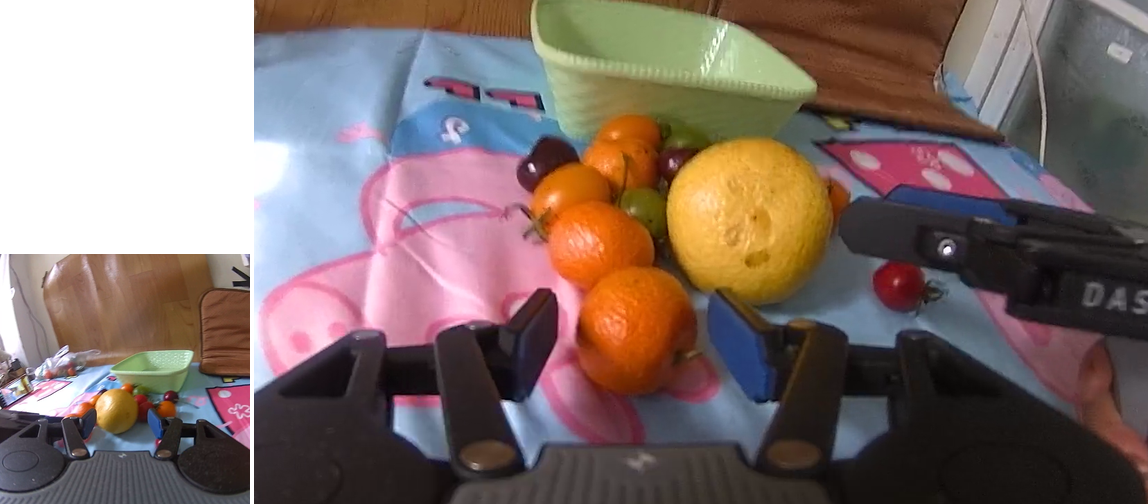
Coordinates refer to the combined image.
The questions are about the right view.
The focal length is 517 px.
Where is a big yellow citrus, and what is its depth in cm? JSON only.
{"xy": [749, 221], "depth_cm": 18.2}
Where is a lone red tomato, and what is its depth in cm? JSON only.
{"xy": [899, 286], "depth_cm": 21.3}
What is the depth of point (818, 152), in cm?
34.9
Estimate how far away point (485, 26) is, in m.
0.440
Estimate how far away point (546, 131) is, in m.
0.291
